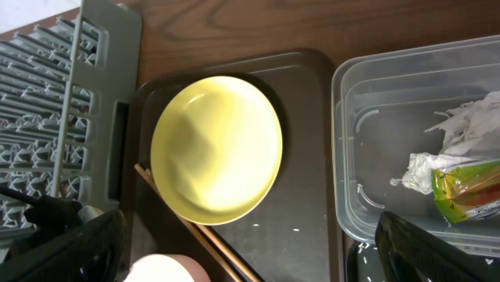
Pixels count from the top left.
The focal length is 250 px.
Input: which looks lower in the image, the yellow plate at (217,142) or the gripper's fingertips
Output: the gripper's fingertips
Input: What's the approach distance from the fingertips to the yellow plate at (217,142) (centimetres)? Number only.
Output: 23.2
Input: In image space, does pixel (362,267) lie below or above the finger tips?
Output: below
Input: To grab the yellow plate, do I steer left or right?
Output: left
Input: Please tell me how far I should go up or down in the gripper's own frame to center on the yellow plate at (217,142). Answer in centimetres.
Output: 7.1 down
